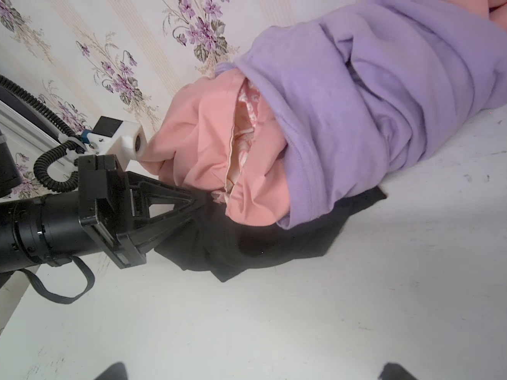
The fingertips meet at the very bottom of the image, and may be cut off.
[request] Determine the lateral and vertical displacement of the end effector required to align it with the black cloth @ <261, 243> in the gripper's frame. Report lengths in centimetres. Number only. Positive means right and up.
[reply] 1.1, -3.3
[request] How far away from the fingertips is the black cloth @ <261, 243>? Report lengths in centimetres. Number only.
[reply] 15.1
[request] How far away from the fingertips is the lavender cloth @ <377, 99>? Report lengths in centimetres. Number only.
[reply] 19.8
